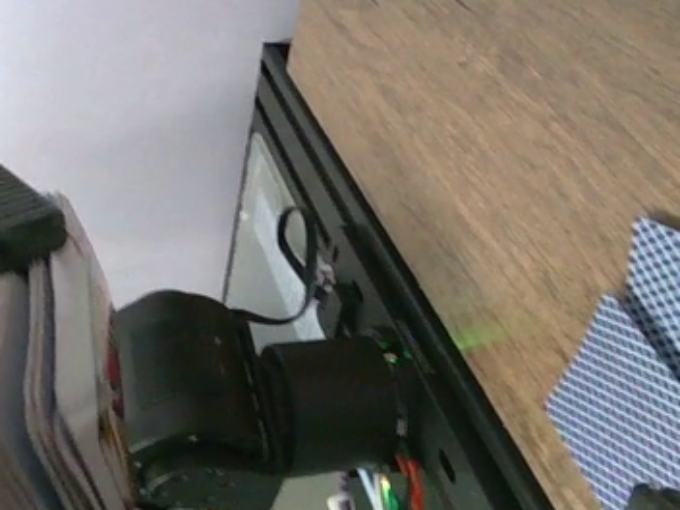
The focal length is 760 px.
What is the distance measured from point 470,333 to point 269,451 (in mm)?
96

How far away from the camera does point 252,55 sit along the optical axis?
56.6cm

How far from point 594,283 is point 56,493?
21.2 cm

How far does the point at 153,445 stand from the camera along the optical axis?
27.6 cm

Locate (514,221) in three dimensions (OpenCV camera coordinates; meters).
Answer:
(0.064, -0.012, 0.284)

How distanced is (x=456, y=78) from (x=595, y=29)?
0.083 meters

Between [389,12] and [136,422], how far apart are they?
226 mm

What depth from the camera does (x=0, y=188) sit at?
0.344ft

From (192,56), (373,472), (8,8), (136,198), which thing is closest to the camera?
(373,472)

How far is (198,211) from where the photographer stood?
646 mm

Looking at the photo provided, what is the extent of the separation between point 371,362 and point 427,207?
0.074 metres

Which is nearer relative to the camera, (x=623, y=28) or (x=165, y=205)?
(x=623, y=28)

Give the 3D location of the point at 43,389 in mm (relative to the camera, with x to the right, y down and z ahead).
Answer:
(-27, 12, 66)

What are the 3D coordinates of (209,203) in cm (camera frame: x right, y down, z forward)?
(-11.3, -4.4, 64.4)

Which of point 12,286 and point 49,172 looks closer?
point 12,286

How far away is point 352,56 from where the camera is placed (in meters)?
0.413

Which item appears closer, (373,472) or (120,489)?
(120,489)

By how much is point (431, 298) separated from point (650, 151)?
14.0 centimetres

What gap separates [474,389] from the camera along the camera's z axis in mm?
316

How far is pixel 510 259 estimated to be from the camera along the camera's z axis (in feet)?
0.944

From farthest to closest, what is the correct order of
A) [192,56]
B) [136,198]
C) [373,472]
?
[136,198], [192,56], [373,472]

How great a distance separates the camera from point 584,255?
0.821 feet

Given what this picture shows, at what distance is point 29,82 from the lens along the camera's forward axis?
0.519 metres
